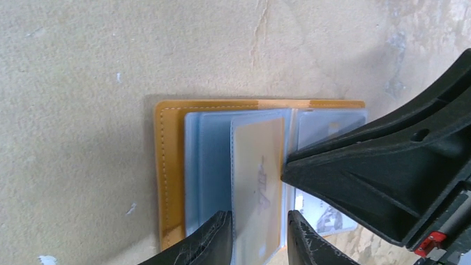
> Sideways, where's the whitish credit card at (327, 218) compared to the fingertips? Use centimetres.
Right: 4.9cm.
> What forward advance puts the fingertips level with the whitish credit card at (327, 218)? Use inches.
1.9in.
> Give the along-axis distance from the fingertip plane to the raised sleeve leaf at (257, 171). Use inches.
1.0in.
